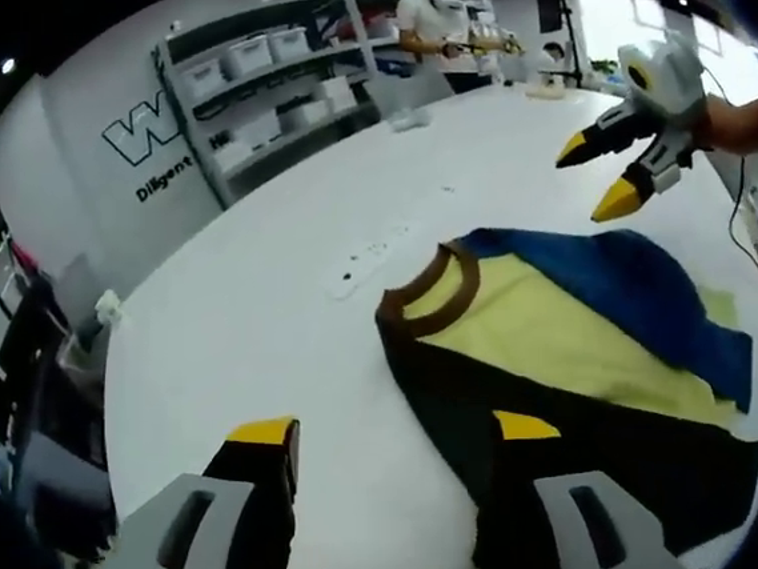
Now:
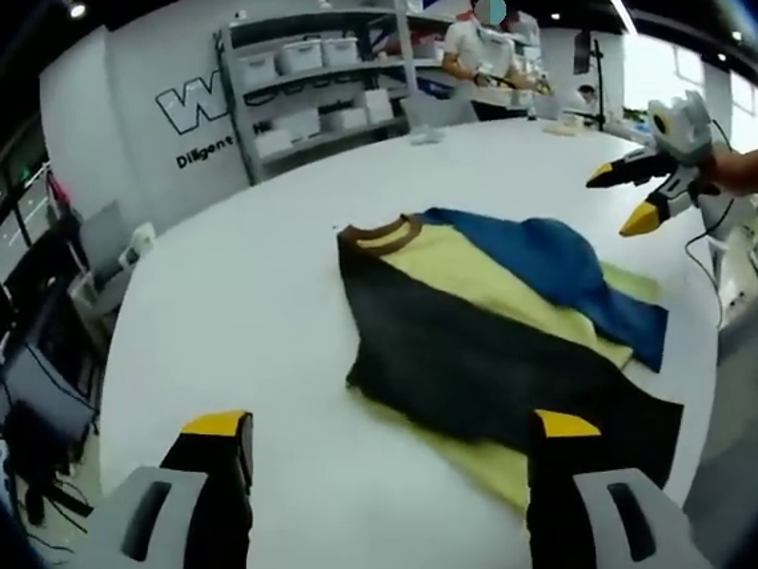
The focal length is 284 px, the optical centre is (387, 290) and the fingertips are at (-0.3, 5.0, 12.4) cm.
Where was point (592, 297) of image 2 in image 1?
[703, 347]
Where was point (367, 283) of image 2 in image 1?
[443, 402]
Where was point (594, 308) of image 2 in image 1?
[707, 362]
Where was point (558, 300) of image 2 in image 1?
[679, 363]
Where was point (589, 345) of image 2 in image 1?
[714, 421]
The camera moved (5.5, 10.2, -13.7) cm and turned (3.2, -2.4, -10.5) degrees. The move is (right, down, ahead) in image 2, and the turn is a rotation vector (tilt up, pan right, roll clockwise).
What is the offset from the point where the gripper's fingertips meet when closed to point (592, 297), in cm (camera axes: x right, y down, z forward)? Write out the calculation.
In image 1: (703, 347)
Lens distortion: too large to triangulate
Depth by eye ≈ 23.7 cm
Right of the camera ≈ 21.1 cm
Down from the camera ≈ 0.8 cm
From the fingertips = (right, down, depth) - fingertips = (21.1, 0.8, 23.7) - (-0.3, 5.0, 12.4) = (21.4, -4.2, 11.3) cm
Would closing now pinch that exact spot? no
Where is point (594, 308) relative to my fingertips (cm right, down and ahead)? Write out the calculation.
In image 1: (707, 362)
Lens distortion: too large to triangulate
Depth by eye ≈ 22.8 cm
Right of the camera ≈ 20.8 cm
Down from the camera ≈ 1.8 cm
From the fingertips = (right, down, depth) - fingertips = (20.8, 1.8, 22.8) - (-0.3, 5.0, 12.4) = (21.1, -3.2, 10.4) cm
Would closing now pinch that exact spot? no
